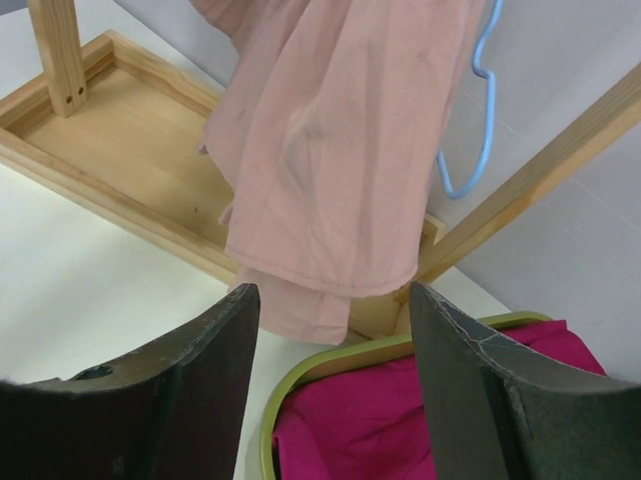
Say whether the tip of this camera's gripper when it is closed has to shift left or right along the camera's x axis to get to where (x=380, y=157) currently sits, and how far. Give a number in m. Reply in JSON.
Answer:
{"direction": "right", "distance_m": 0.022}

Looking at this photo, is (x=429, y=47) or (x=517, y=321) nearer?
(x=429, y=47)

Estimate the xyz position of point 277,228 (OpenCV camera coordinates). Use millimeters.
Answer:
(-22, -6, 227)

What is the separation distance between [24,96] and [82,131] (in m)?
0.072

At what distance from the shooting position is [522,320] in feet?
1.541

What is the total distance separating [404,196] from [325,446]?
0.271 m

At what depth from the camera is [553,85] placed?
46.2cm

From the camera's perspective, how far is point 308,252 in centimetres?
21.6

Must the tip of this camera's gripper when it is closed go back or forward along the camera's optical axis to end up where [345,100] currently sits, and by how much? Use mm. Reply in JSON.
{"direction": "forward", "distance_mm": 39}

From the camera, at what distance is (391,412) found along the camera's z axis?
1.366 feet

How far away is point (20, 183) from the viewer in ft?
1.707

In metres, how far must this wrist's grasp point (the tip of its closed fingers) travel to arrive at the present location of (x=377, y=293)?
0.064

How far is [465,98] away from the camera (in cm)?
52.4

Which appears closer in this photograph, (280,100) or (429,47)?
(429,47)

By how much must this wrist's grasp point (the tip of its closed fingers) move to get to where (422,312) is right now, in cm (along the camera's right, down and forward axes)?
(2.5, 0.4, -2.4)

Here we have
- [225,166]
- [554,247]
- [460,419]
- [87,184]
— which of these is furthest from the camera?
[554,247]

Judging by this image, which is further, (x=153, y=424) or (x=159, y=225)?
(x=159, y=225)

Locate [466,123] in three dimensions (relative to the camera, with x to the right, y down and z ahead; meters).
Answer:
(0.186, -0.148, 0.543)

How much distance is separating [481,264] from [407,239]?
0.522 metres

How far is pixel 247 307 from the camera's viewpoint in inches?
5.03

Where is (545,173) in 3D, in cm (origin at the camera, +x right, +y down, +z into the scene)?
(20.1, -6.0, 37.8)

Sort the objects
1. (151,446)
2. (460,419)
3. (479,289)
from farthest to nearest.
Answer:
1. (479,289)
2. (460,419)
3. (151,446)

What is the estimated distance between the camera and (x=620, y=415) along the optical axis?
0.042 m

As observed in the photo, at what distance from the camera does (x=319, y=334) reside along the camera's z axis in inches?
11.85

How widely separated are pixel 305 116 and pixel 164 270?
0.382m

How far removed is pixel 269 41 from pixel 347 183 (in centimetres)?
15.2

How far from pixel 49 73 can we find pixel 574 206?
659mm
